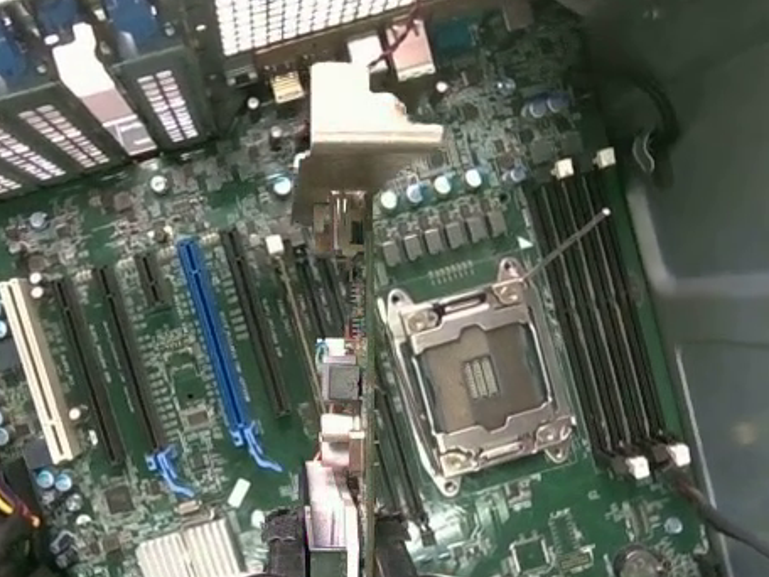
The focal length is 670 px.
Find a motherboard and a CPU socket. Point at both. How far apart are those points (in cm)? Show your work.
Motherboard: at (157, 311), depth ≈ 31.1 cm
CPU socket: at (484, 390), depth ≈ 31.7 cm
Gap across the image ≈ 15.9 cm
Depth gap = 31.7 - 31.1 = 0.6 cm
Distance = √(gap across the image² + depth gap²) = √(15.9² + 0.6²) = 15.9 cm
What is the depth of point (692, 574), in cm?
32.9
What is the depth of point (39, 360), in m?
0.298
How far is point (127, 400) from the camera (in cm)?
31.3
